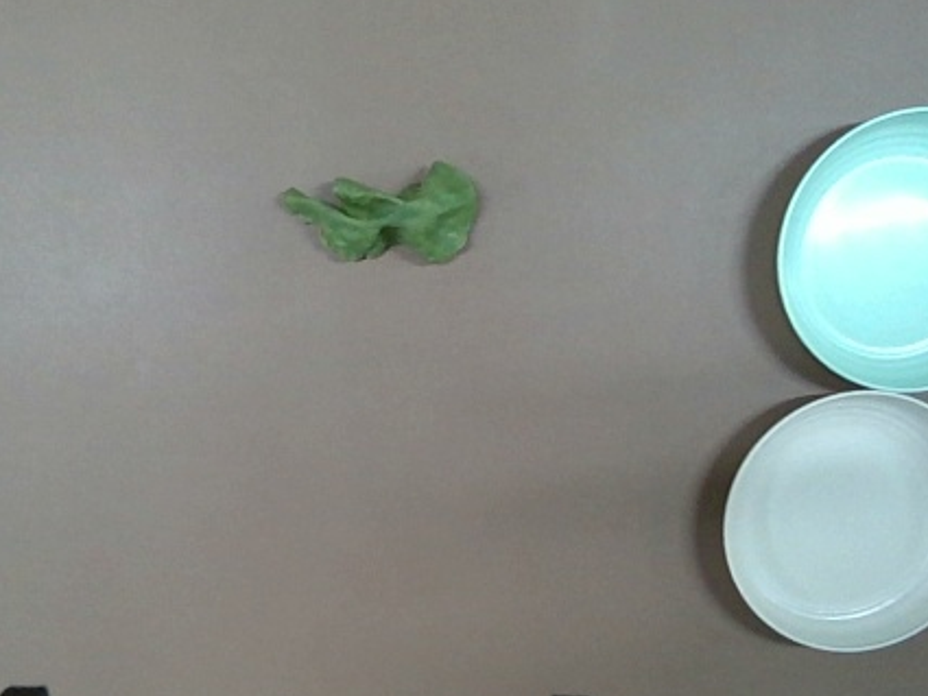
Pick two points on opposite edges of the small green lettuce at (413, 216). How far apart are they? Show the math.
Actual size ≈ 11.1 cm
Edges: (319, 233), (476, 205)
Size in pixels = √((476 − 319)² + (233 − 205)²) = 159 px
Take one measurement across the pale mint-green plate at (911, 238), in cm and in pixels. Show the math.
Actual size ≈ 19.6 cm
Edges: (911, 110), (911, 389)
Size in pixels = 389 − 110 = 279 px
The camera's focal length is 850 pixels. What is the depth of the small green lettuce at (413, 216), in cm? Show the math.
Depth = focal length × actual size / size in pixels = 850 × 11.1 / 159 = 59.3 cm
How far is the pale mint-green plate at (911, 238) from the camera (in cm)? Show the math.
Depth = focal length × actual size / size in pixels = 850 × 19.6 / 279 = 59.7 cm
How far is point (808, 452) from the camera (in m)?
0.629
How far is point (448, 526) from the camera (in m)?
0.641
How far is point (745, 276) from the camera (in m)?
0.618
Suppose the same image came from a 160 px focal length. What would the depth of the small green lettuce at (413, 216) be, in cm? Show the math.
Depth = focal length × actual size / size in pixels = 160 × 11.1 / 159 = 11.2 cm
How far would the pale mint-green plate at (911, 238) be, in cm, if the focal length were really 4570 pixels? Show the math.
Depth = focal length × actual size / size in pixels = 4570 × 19.6 / 279 = 321.0 cm
